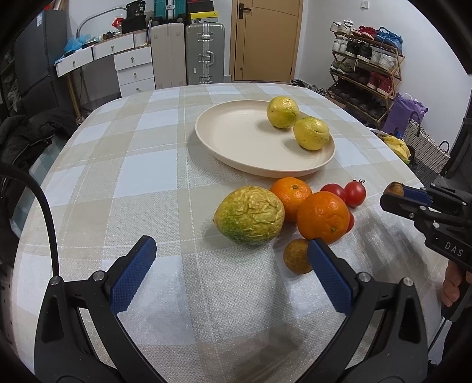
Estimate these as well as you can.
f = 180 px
<question>In a swap of the wrinkled green-yellow fruit at (250, 216) and the orange at (323, 214), is the wrinkled green-yellow fruit at (250, 216)'s trip across the image toward the right or left?
1. left
2. right</question>
<answer>2. right</answer>
<question>To close the gap between the wrinkled green-yellow fruit at (250, 216) and the orange at (323, 214) by moving only the orange at (323, 214), which way should the arm slide it in the image, right or left?
1. right
2. left</question>
<answer>2. left</answer>
